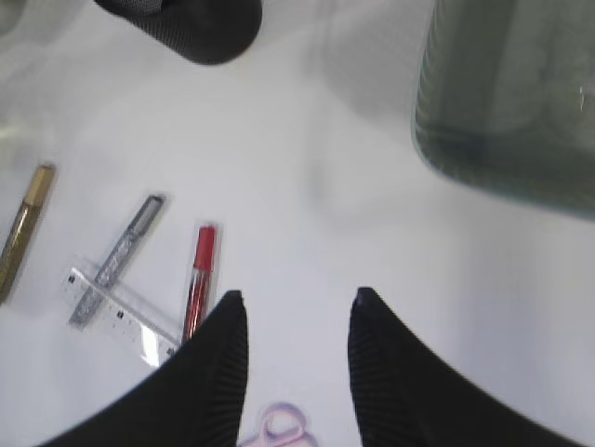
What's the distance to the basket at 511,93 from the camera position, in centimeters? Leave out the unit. 31.1
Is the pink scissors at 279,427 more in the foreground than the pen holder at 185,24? no
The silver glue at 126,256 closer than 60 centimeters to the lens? yes
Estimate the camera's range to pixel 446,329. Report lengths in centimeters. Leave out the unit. 32.3
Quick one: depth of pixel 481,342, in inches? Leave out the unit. 12.5
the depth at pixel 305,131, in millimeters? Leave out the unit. 341
